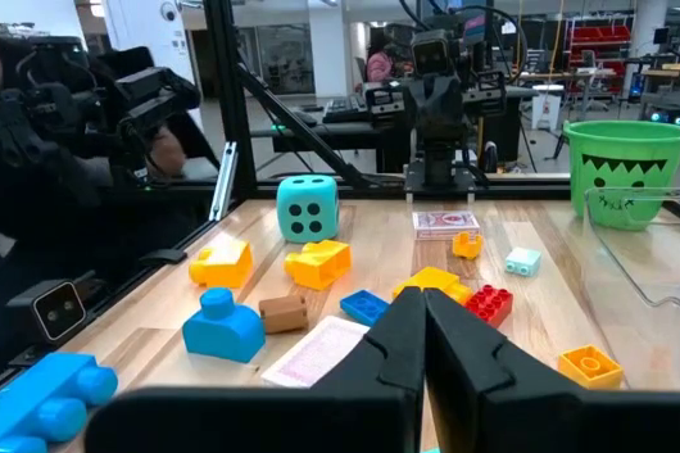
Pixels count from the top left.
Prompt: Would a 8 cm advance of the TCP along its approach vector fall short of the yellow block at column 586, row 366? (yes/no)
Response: yes

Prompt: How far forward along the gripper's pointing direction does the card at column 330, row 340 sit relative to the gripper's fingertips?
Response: Something like 20.4 cm.

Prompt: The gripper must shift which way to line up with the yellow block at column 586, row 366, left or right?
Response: That's right.

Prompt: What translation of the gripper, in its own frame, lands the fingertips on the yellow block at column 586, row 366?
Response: It's 14.3 cm to the right, 15.1 cm down and 16.4 cm forward in the gripper's frame.

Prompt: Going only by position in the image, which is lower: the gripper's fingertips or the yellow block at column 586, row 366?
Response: In the image, the yellow block at column 586, row 366 appears lower than the gripper's fingertips.

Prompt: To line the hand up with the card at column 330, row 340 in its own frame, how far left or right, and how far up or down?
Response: In the tool frame, pointing the fingers straight at the card at column 330, row 340 calls for a shift of 5.7 cm to the left and 15.5 cm down.

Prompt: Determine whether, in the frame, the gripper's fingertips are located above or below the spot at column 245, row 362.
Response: The gripper's fingertips appear above the spot at column 245, row 362 in the frame.

